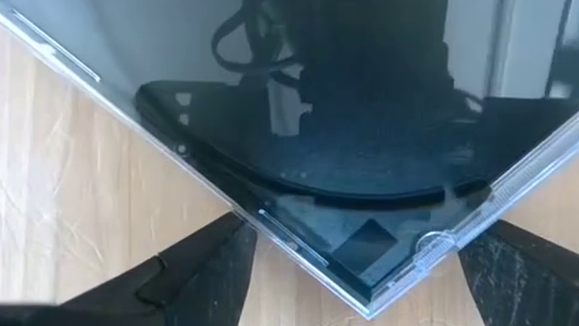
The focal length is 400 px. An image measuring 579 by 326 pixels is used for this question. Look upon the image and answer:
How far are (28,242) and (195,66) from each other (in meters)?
0.067

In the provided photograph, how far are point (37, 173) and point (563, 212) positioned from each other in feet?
0.471

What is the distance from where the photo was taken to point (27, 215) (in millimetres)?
114

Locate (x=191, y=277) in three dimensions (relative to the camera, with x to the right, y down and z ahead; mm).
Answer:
(-17, 20, 71)

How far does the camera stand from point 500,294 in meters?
0.081

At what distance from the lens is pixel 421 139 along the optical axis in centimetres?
10.5

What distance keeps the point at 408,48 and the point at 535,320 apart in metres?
0.071

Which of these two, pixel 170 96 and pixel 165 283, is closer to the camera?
pixel 165 283

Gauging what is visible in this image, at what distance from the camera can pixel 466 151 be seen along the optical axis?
4.09 inches

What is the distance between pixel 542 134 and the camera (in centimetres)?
10.2

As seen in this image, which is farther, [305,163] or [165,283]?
[305,163]

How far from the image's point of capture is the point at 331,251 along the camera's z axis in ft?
0.353

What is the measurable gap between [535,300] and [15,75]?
0.455 feet

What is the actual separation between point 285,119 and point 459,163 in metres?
0.049

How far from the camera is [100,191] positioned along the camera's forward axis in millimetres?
112

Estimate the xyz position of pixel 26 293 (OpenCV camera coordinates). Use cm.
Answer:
(-7.3, 3.6, 11.5)

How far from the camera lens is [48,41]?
11.6 cm

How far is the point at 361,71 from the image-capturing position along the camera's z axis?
0.106 m

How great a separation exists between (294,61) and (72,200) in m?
0.072

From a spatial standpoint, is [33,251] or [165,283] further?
[33,251]

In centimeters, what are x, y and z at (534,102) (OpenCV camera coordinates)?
(6.6, -1.6, 10.2)
